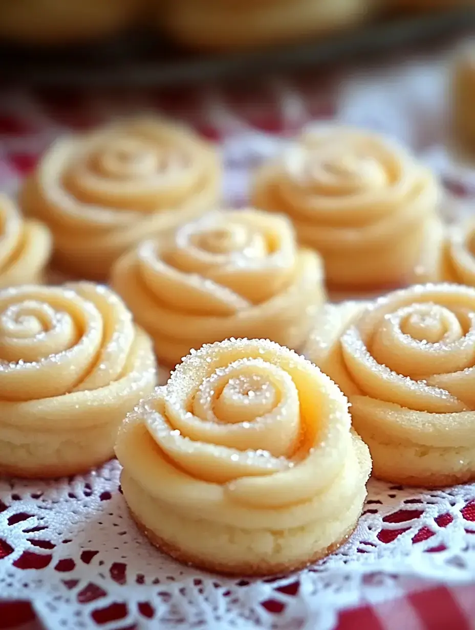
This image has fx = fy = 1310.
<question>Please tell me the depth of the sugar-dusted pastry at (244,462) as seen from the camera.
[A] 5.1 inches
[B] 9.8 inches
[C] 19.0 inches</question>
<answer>B</answer>
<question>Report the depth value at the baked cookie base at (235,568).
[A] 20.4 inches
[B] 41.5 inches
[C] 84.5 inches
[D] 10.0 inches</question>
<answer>D</answer>
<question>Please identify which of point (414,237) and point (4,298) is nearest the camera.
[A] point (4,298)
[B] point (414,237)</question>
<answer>A</answer>
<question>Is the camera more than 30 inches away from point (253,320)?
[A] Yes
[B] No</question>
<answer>B</answer>
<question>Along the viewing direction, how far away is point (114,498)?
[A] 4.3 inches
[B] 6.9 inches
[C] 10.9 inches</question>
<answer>C</answer>
